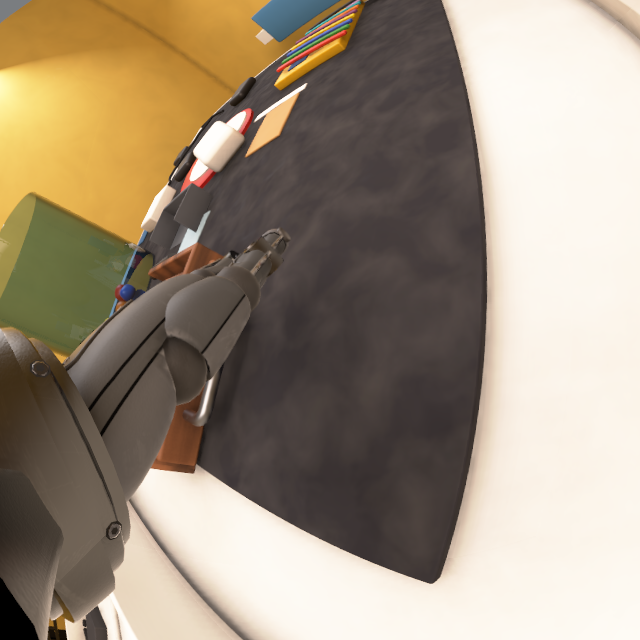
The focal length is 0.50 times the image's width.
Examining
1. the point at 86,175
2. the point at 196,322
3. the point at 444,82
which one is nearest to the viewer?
the point at 196,322

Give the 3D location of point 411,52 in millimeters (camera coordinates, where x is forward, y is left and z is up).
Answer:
(295, -117, 342)

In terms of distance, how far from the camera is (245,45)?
1647mm

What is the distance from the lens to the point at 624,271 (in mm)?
113

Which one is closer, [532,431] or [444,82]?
[532,431]

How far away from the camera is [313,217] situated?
28.7cm

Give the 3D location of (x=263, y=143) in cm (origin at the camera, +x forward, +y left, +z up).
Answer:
(45.5, 9.1, 28.5)

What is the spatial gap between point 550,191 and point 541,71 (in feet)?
0.513

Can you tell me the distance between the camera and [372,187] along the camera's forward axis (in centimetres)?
24.7

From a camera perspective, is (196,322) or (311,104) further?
(311,104)

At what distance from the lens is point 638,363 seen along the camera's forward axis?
0.098m

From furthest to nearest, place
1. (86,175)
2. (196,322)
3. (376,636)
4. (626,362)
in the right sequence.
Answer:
(86,175) → (376,636) → (626,362) → (196,322)

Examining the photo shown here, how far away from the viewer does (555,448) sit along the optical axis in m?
0.115

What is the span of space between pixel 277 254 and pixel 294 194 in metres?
0.225

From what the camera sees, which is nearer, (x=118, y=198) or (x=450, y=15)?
(x=450, y=15)

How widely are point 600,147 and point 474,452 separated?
216 mm

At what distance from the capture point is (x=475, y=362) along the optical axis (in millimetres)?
148

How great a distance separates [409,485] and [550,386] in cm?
8.8

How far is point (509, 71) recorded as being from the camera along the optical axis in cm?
20.2

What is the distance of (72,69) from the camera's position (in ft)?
3.711

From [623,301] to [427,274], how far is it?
0.119m

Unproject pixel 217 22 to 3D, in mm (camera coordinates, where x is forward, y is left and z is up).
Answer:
(1447, 712, 2067)

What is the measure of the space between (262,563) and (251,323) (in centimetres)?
21.2
